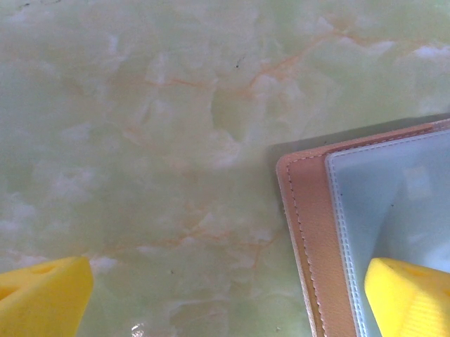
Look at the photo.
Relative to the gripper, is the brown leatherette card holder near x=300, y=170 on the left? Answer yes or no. No
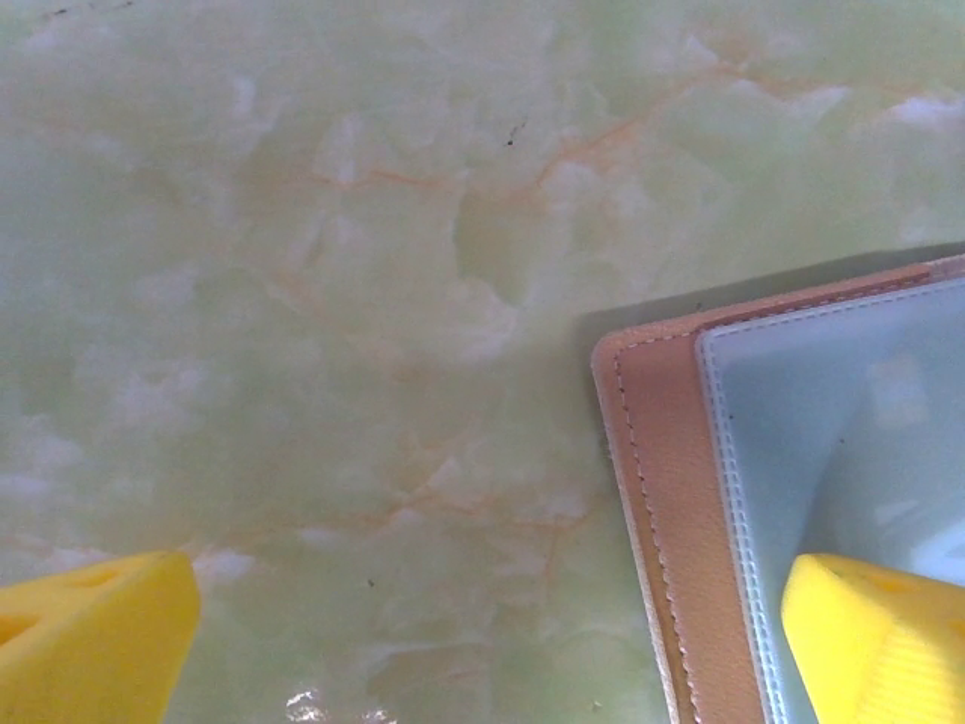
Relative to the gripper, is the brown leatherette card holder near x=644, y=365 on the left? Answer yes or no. No
